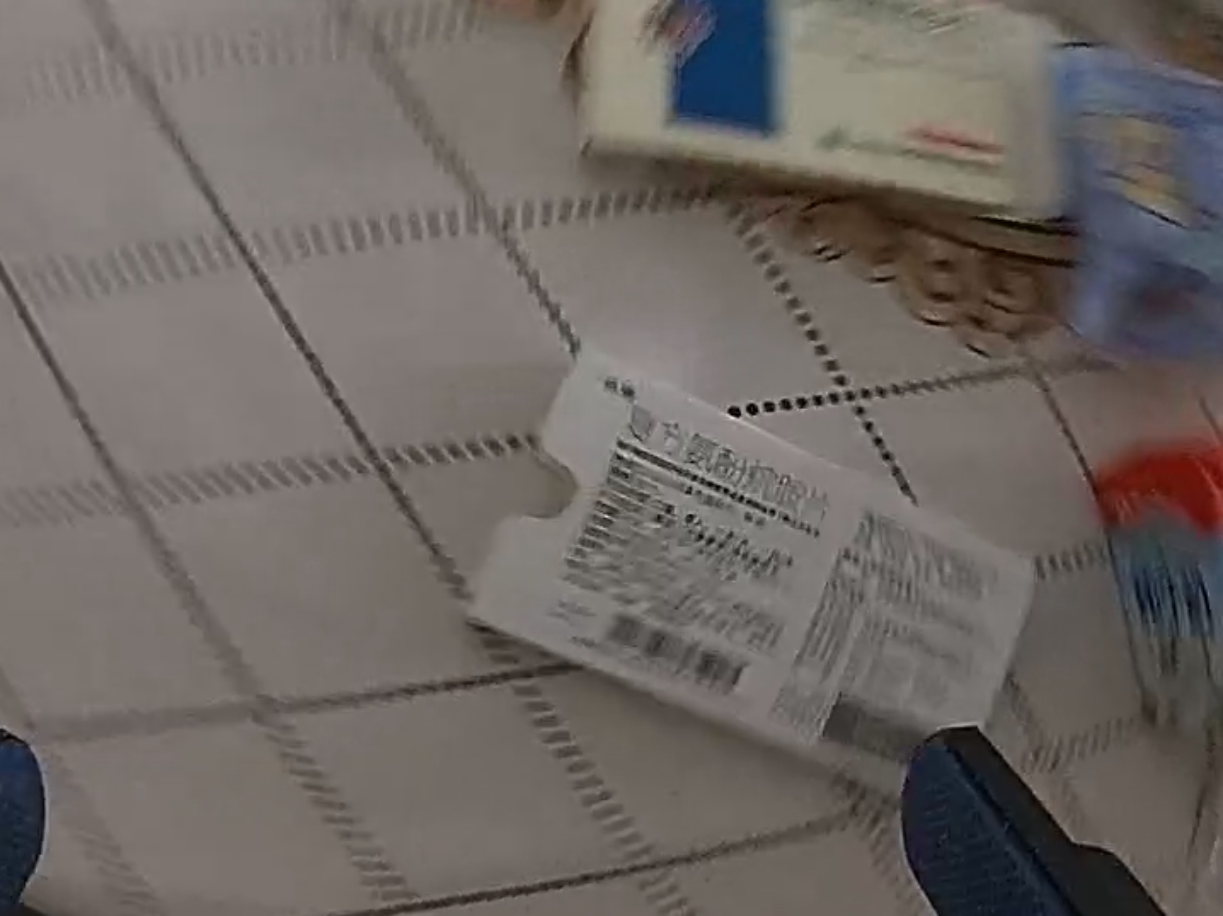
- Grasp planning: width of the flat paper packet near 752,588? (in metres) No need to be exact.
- 0.06 metres or so.
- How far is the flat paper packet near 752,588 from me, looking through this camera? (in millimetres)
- Its depth is about 227 millimetres.
